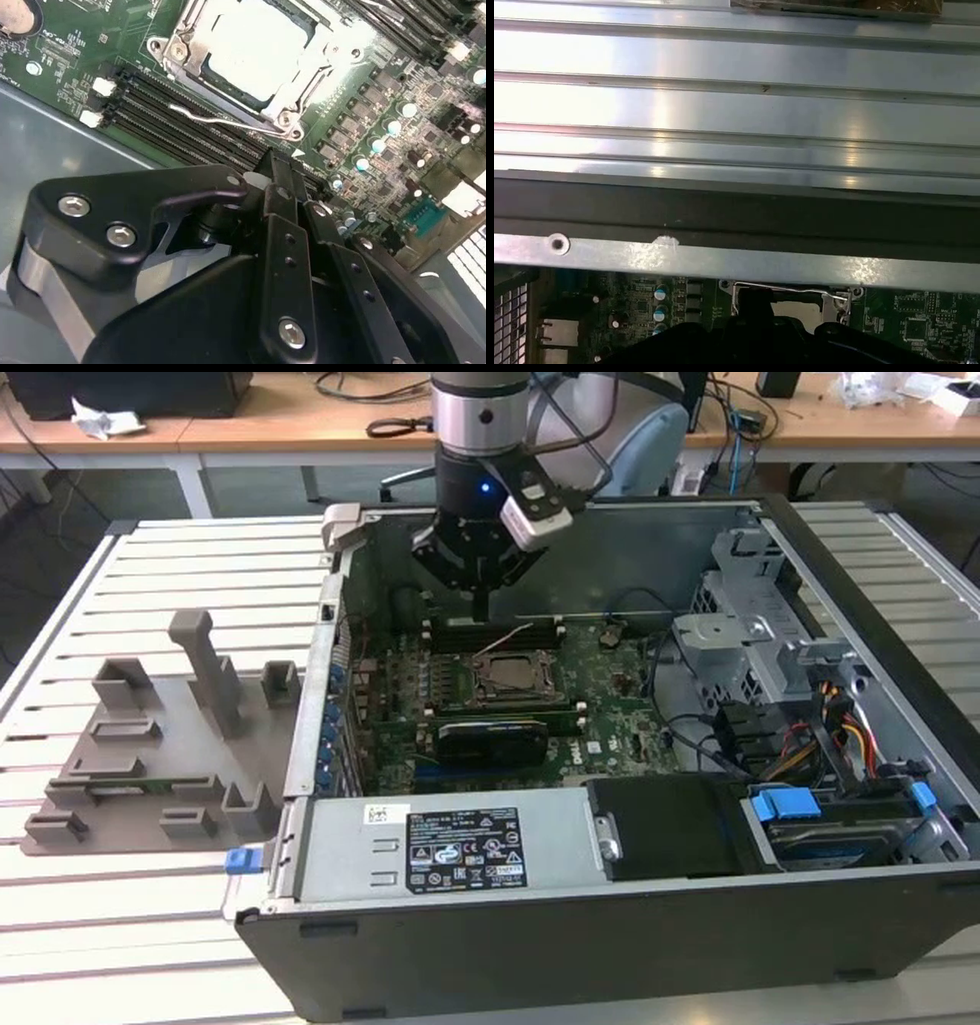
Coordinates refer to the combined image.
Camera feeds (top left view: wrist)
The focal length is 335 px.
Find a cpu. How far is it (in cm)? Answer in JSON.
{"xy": [256, 46], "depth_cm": 17.5}
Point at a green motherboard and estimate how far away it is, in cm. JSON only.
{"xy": [65, 64], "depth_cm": 18.5}
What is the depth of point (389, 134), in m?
0.202
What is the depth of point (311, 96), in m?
0.193
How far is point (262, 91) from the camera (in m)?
0.187
